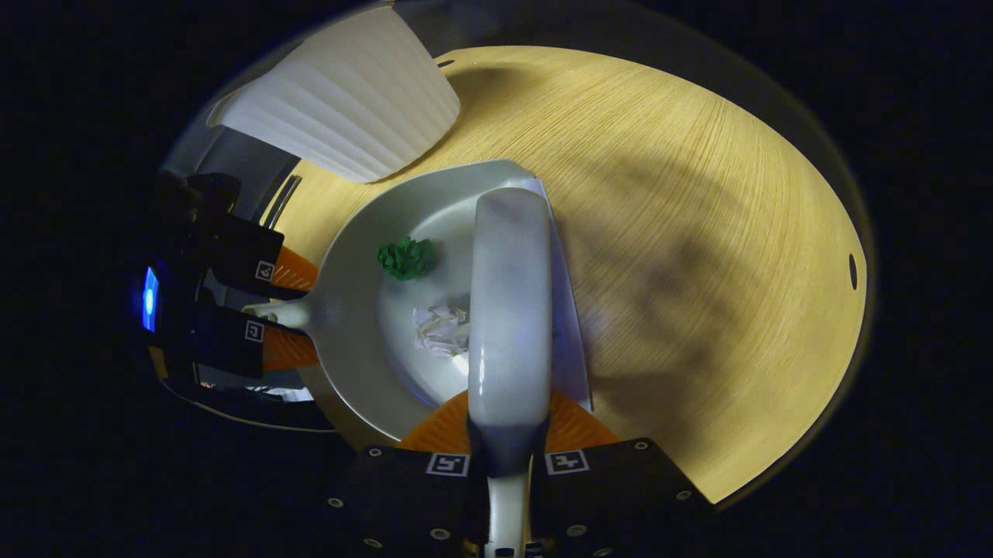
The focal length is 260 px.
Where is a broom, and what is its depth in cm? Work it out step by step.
Pixel: (509, 303)
Edges: (469, 372), (551, 373)
Span in pixels = √((551 - 469)² + (373 - 372)²) = 82 px
Real span ≈ 3.4 cm
Depth = focal length × real span / span in pixels = 260 × 3.4 / 82 = 10.8 cm
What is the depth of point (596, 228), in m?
0.175
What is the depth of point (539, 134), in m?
0.203
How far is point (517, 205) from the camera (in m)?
0.110
